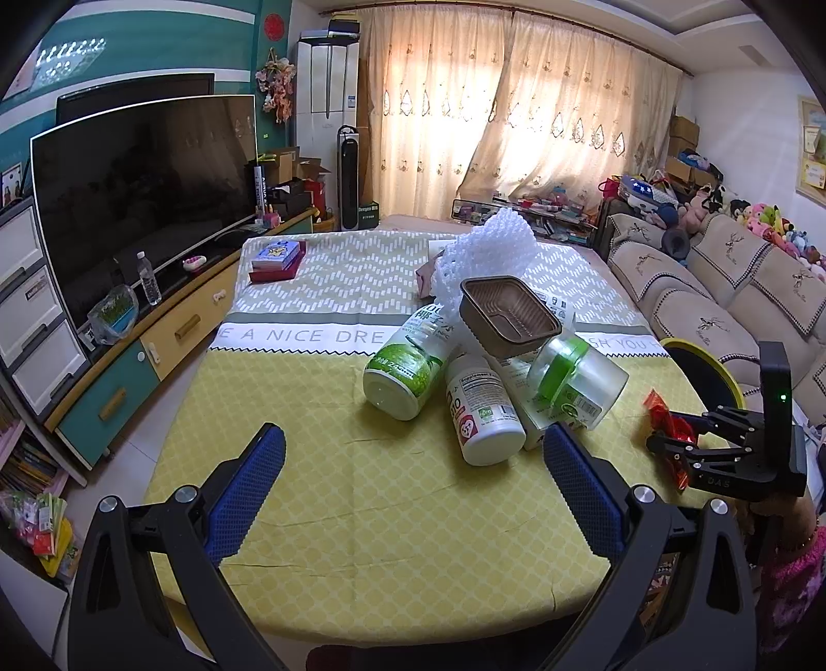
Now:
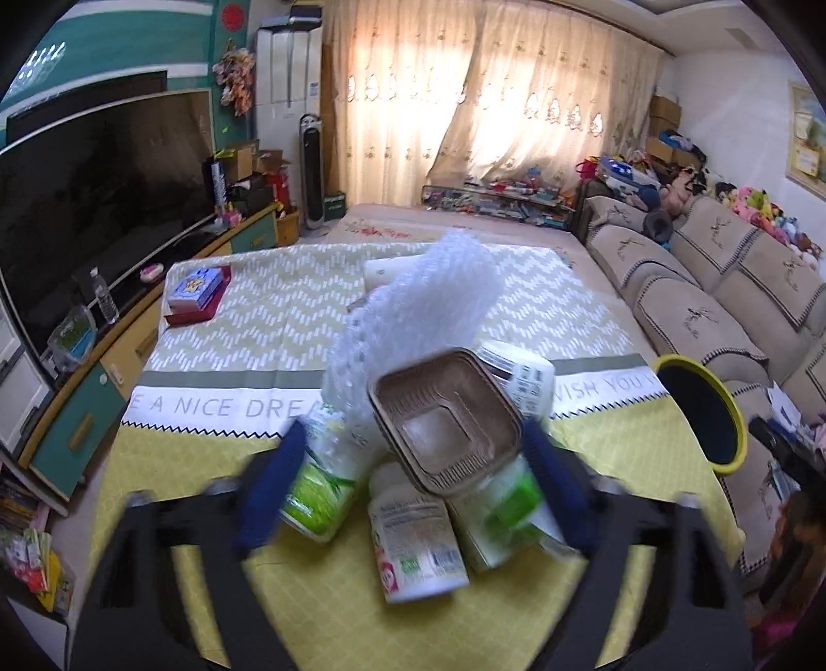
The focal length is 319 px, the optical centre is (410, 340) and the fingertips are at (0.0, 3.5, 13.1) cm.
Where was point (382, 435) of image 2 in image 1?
[465, 323]
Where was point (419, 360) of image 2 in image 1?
[490, 277]
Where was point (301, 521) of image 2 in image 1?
[405, 382]
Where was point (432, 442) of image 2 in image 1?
[500, 322]
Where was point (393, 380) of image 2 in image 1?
[473, 287]
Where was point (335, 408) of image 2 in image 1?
[427, 313]
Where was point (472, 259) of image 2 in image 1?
[518, 227]
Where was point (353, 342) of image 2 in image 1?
[448, 262]
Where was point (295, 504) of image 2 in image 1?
[401, 370]
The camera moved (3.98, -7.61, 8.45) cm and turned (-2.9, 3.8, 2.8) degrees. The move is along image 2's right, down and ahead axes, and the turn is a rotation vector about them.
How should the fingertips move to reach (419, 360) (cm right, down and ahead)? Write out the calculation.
In image 1: (490, 277)
Lens distortion: small
With the camera's turn undone = (490, 277) rotated by (2.9, -3.8, -2.8) degrees = (465, 258)
Disparity in y = 258 − 360 = -102 px
Pixels from centre = 258 − 340 = -82 px
Depth = (focal length × move down − pixels from centre × move ahead) / disparity = (319 × (-7.61) − (-82) × 8.45) / (-102) = (-2427.59 − (-692.9)) / (-102) = -1734.69 / (-102) = 17.0 cm
Right of the camera = (x − centre x) × depth / focal length = (419 − 410) × 17.0 / 319 = 0.5 cm
Down from the camera = (y − centre y) × depth / focal length = (360 − 340) × 17.0 / 319 = 1.1 cm
From the fingertips = (right, down, depth) − fingertips = (0.5, 1.1, 17.0) − (0.0, 3.5, 13.1) = (0.5, -2.4, 3.9) cm
If I closed now, would that point be between the fingertips? no
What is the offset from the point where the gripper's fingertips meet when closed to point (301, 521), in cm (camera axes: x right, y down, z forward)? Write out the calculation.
In image 1: (405, 382)
Lens distortion: too large to triangulate
Depth by eye ≈ 14.2 cm
Right of the camera ≈ -5.7 cm
Down from the camera ≈ 9.6 cm
From the fingertips = (right, down, depth) − fingertips = (-5.7, 9.6, 14.2) − (0.0, 3.5, 13.1) = (-5.7, 6.1, 1.1) cm
If I closed now, would that point be between the fingertips? no
